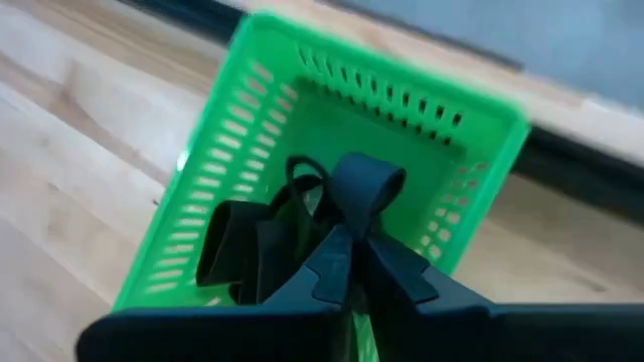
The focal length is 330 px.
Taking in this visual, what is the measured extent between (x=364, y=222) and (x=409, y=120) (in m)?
0.071

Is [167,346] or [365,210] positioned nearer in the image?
[167,346]

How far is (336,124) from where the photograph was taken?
172mm

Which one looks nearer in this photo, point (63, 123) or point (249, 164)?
point (249, 164)

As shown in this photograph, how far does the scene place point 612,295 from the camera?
139 mm

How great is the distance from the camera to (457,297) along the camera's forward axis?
6.1 centimetres

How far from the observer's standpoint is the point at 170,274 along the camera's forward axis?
0.154m

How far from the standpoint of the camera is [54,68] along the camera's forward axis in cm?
24.0

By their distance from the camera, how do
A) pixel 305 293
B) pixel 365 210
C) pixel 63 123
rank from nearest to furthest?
pixel 305 293 < pixel 365 210 < pixel 63 123

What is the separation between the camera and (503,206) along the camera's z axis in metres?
0.152

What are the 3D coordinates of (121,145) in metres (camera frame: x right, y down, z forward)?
(-0.139, -0.024, 0.218)

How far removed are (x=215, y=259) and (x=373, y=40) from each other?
0.446 feet

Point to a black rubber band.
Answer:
[362,186]

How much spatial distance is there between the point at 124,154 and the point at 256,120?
0.388ft

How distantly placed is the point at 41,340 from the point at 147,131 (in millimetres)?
167

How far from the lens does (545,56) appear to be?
150 mm

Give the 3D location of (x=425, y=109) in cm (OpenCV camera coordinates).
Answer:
(3.9, -2.9, 13.0)

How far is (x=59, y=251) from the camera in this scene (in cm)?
22.8
